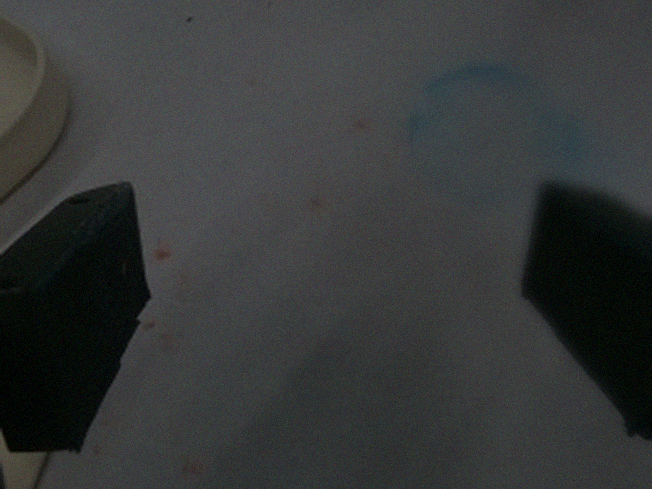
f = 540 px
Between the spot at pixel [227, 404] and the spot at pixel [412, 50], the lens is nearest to the spot at pixel [227, 404].
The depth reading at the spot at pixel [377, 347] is 129 millimetres.
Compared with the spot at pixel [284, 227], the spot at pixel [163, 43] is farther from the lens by 44 millimetres.
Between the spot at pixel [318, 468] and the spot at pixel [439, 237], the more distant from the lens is the spot at pixel [439, 237].
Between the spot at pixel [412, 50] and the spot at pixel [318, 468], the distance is 128 millimetres.
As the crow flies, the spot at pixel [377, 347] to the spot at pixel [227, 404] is 39 millimetres.
